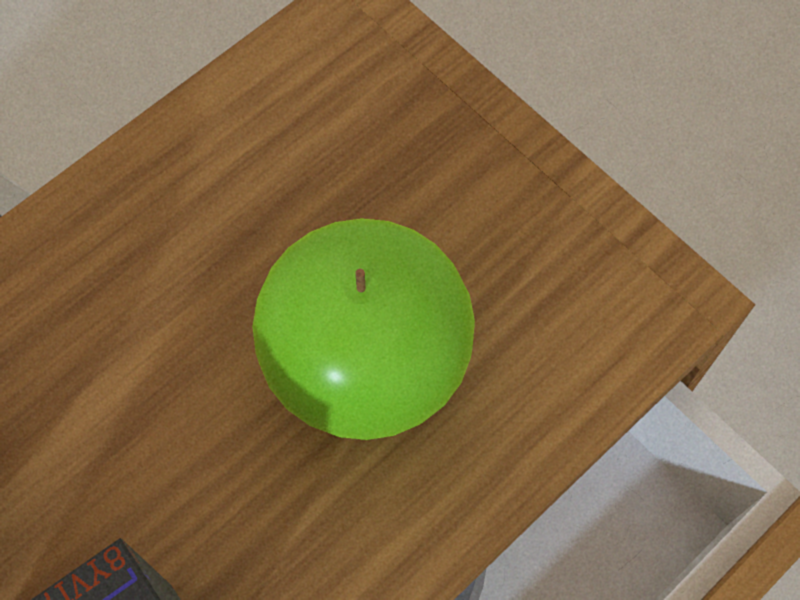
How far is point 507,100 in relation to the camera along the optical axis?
0.411m

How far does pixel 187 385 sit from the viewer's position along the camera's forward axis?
1.214 feet

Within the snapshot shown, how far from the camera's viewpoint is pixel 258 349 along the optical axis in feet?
1.097

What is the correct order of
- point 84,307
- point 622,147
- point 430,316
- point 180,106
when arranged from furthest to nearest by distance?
point 622,147, point 180,106, point 84,307, point 430,316

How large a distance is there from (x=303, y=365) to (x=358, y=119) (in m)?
0.121

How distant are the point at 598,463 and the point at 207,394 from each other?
15.8cm

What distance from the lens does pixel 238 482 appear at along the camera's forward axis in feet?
1.174

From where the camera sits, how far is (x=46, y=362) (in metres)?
0.373

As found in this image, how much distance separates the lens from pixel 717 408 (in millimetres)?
1577

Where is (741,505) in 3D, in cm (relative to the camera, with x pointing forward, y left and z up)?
(41.1, -12.0, -7.2)

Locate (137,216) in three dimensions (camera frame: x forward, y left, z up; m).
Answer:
(0.393, 0.088, 0.028)

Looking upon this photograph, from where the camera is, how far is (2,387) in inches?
14.56

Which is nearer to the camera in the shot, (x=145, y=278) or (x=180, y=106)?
(x=145, y=278)

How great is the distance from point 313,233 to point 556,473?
10.5 cm

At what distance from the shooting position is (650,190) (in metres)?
1.707

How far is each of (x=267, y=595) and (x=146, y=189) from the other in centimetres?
14.3

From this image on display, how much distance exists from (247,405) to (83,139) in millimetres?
1461

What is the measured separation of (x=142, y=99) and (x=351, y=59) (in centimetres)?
141.5

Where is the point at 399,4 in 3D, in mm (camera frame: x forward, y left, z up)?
(427, 0, 108)

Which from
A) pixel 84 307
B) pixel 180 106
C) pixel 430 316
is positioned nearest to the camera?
pixel 430 316

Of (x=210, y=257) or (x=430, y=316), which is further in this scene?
(x=210, y=257)

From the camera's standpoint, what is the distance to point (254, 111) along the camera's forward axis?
0.410 meters
